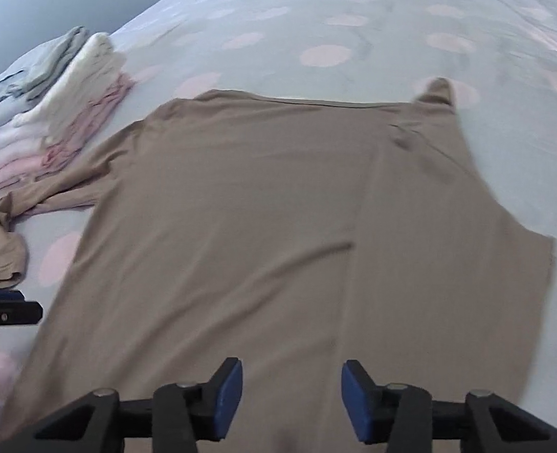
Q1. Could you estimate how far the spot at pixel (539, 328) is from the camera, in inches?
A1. roughly 6.8 in

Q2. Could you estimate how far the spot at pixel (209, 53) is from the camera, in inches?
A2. roughly 23.9 in

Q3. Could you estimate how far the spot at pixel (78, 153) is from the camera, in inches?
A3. roughly 19.7 in

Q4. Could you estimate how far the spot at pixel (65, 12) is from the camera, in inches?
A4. roughly 63.7 in

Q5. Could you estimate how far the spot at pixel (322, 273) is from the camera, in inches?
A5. roughly 10.0 in

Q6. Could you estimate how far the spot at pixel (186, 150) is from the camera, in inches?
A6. roughly 15.5 in

